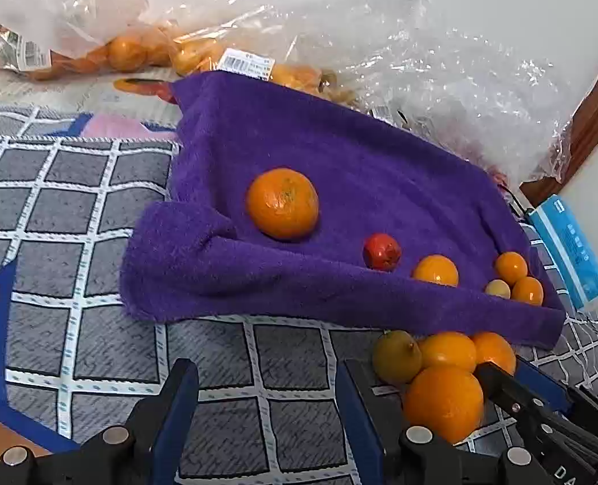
Of the two, pixel (x=458, y=262) and pixel (x=487, y=183), which is closest to the camera? Answer in a sentence.
The nearer one is pixel (x=458, y=262).
What distance separates pixel (x=165, y=314) from the camera in cm? Tell me briefly.
Looks like 14.2 centimeters.
Depth ordering question: pixel (x=53, y=202) in front of pixel (x=504, y=342) relative to the camera? Write 1 for yes and 0 for no.
1
Estimate how far from the lens pixel (x=514, y=263) is. Answer in cm. Tell me briefly.
About 28.1 centimeters.
I need to know if pixel (x=292, y=405) is closer than 6 centimeters to the camera. Write 1 for yes and 0 for no.
0
If I drew a straight line from pixel (x=53, y=202) to pixel (x=514, y=263), how long would it be in cm? Answer in a sentence.
The distance is about 35.6 centimeters.
